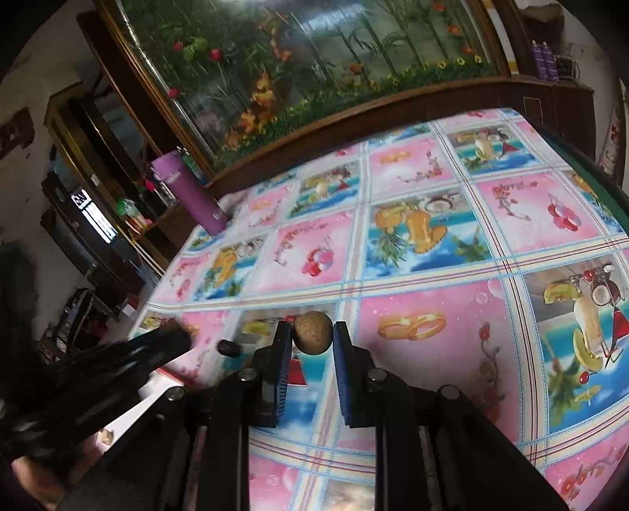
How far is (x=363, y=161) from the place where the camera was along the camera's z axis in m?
0.39

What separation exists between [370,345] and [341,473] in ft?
0.33

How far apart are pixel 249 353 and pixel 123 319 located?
3.60 metres

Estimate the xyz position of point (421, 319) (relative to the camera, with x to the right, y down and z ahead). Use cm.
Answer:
(8.3, 4.1, 16.8)

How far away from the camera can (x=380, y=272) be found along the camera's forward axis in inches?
8.64

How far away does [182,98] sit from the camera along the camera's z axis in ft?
3.39

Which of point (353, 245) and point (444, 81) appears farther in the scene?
point (444, 81)

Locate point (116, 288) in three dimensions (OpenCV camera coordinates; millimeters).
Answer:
(-3047, 352, 2868)

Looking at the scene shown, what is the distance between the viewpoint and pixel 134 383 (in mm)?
90

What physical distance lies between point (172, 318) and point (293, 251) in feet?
0.79

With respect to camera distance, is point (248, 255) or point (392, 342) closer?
point (392, 342)

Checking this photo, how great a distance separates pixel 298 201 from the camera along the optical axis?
0.42 m

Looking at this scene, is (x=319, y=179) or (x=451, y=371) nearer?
(x=451, y=371)

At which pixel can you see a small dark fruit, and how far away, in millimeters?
(229, 348), 230 millimeters

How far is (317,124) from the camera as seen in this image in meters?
1.03

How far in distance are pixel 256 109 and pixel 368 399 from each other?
134.8cm

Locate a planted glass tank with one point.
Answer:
(315, 59)

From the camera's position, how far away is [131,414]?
22.0 cm

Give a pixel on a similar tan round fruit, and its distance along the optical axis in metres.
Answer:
(313, 331), 0.114 metres

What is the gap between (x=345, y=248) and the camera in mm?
268
